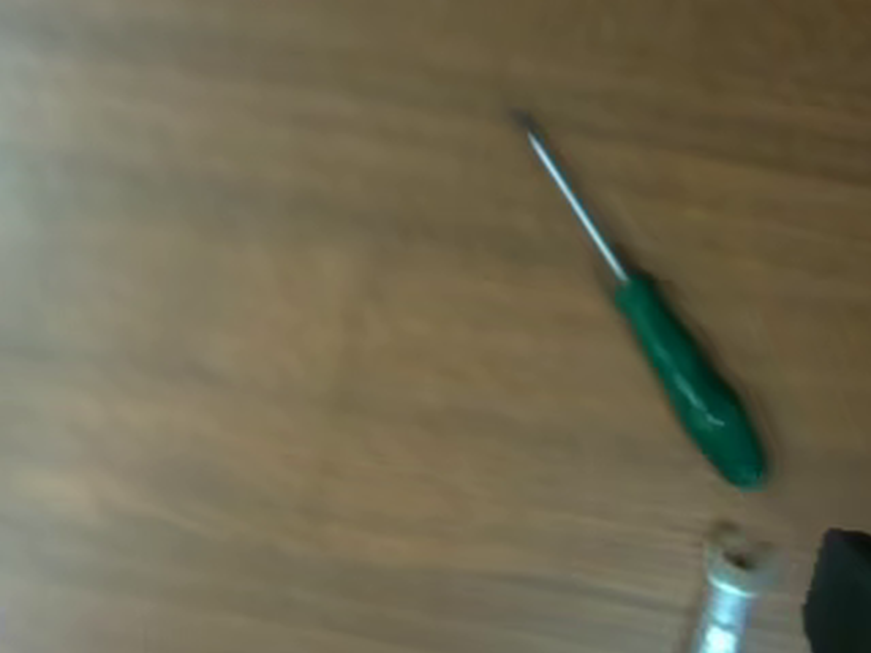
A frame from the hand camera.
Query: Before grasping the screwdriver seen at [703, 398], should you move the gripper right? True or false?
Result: true
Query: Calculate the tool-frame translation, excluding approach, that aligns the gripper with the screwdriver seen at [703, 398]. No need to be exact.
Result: Move 10 cm to the right and 8 cm down.
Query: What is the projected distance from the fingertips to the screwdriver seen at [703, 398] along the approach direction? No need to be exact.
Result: The screwdriver seen at [703, 398]: 15 cm.
